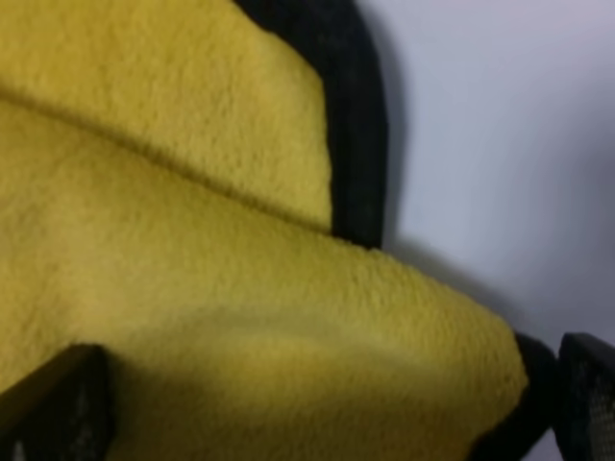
The lateral and vertical move bringing the gripper in line with the yellow cloth at (263,338) is 1 cm left and 1 cm up.
The camera sees the yellow cloth at (263,338) at a depth of 12 cm.
